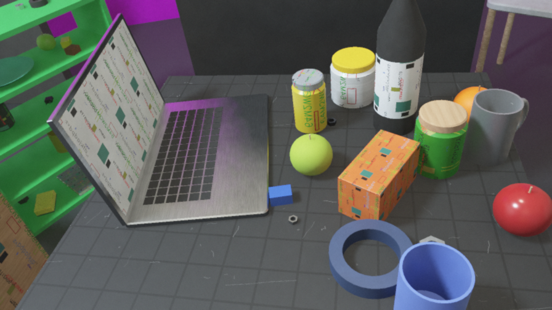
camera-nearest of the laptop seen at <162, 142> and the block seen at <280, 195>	the block
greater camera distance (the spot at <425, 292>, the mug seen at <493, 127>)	the mug seen at <493, 127>
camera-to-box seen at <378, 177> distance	602 millimetres
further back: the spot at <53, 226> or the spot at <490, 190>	the spot at <53, 226>
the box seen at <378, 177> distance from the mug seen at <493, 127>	204 millimetres
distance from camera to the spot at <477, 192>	658 millimetres
